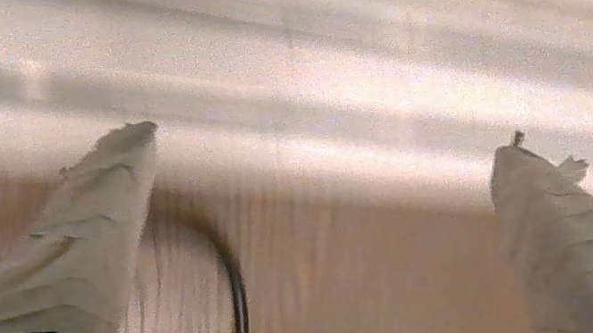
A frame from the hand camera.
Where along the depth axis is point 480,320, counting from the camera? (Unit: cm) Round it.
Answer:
46 centimetres
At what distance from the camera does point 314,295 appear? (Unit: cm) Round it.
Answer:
40 centimetres
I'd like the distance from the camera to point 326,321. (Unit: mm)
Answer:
409 millimetres
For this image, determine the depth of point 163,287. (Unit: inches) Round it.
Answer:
14 inches
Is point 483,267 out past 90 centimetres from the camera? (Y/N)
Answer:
N
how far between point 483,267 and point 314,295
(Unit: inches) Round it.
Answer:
5 inches
